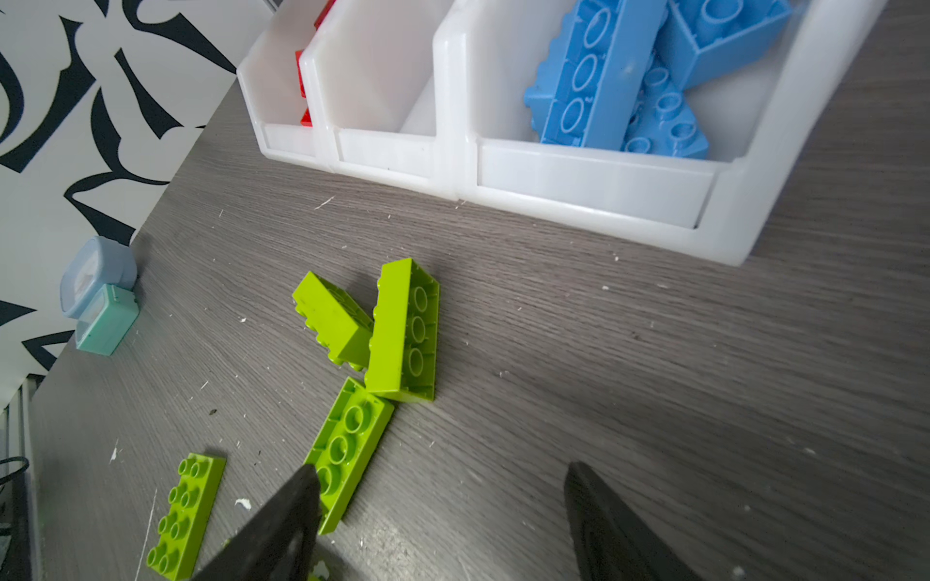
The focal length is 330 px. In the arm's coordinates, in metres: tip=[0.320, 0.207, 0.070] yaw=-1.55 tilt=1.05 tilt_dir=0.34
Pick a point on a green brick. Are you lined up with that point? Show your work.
Green brick: at (402, 366)
Spot straight below the gripper: (506, 480)
Offset right in the picture ~ -0.038 m
Offset up in the picture ~ 0.045 m
Picture right, in the arm's axes = (cos(yaw), sin(yaw)) = (cos(-1.55), sin(-1.55)) = (0.021, -1.000)
Picture up, in the arm's axes = (-sin(yaw), cos(yaw)) = (1.000, 0.021)
Move = offset right * picture right + offset up * picture up = -0.038 * (0.021, -1.000) + 0.045 * (1.000, 0.021) = (0.044, 0.039) m
Target = tip + move = (0.320, 0.207) + (0.044, 0.039) = (0.364, 0.246) m
Length of the move = sqrt(0.044**2 + 0.039**2) = 0.059 m
Lined up (within 0.02 m)? 0.059 >= 0.02, so no
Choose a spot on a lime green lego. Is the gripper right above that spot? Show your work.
Lime green lego: at (172, 558)
Spot straight below the gripper: (506, 480)
Offset right in the picture ~ -0.214 m
Offset up in the picture ~ -0.038 m
Picture right, in the arm's axes = (cos(yaw), sin(yaw)) = (cos(-1.55), sin(-1.55)) = (0.021, -1.000)
Picture up, in the arm's axes = (-sin(yaw), cos(yaw)) = (1.000, 0.021)
Move = offset right * picture right + offset up * picture up = -0.214 * (0.021, -1.000) + (-0.038) * (1.000, 0.021) = (-0.042, 0.213) m
Target = tip + move = (0.320, 0.207) + (-0.042, 0.213) = (0.278, 0.420) m
Length of the move = sqrt((-0.042)**2 + 0.213**2) = 0.217 m
Lined up (within 0.02 m)? 0.217 >= 0.02, so no
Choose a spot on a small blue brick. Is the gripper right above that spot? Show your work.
Small blue brick: at (663, 131)
Spot straight below the gripper: (506, 480)
Offset right in the picture ~ 0.092 m
Offset up in the picture ~ 0.120 m
Picture right, in the arm's axes = (cos(yaw), sin(yaw)) = (cos(-1.55), sin(-1.55)) = (0.021, -1.000)
Picture up, in the arm's axes = (-sin(yaw), cos(yaw)) = (1.000, 0.021)
Move = offset right * picture right + offset up * picture up = 0.092 * (0.021, -1.000) + 0.120 * (1.000, 0.021) = (0.122, -0.089) m
Target = tip + move = (0.320, 0.207) + (0.122, -0.089) = (0.442, 0.118) m
Length of the move = sqrt(0.122**2 + (-0.089)**2) = 0.151 m
Lined up (within 0.02 m)? 0.151 >= 0.02, so no
